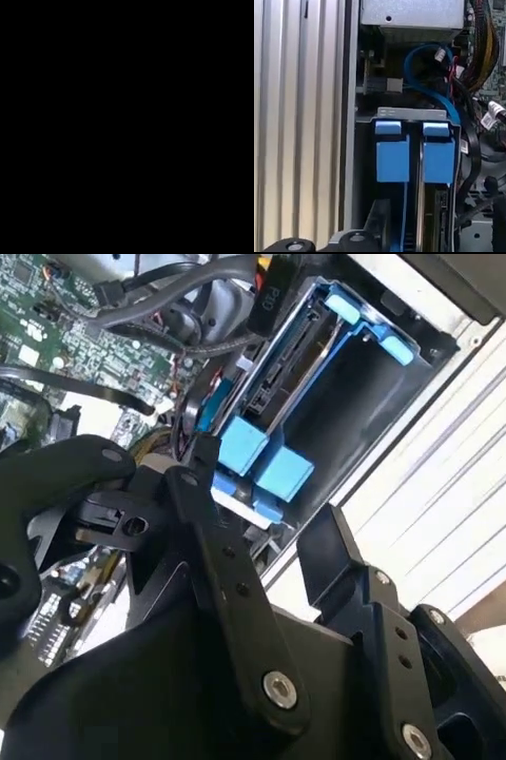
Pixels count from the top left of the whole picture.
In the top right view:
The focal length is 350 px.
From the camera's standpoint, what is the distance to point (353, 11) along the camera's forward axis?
8.05 inches

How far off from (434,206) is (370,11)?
13.2cm

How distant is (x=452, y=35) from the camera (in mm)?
231

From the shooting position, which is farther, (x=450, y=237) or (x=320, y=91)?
(x=320, y=91)

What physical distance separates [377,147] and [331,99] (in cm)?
17.0

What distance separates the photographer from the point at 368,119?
0.757 ft

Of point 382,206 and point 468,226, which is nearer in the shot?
point 382,206

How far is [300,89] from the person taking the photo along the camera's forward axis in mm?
384

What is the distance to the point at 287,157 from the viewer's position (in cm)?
39.2

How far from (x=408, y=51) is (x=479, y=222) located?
0.503 ft

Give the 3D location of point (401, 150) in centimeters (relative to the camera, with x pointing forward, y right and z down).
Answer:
(22.6, 1.4, 1.5)

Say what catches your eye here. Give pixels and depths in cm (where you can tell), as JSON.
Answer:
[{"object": "blue cable", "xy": [408, 67]}, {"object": "disk", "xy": [432, 233], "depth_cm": 23.7}]

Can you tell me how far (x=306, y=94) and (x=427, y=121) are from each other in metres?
0.195

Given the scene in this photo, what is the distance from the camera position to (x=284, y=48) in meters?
0.380

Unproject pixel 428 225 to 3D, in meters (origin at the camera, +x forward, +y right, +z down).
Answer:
(0.236, 0.033, 0.066)

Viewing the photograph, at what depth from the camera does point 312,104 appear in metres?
0.385

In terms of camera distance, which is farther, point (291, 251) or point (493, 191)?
point (493, 191)

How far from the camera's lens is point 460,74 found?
30.8 centimetres
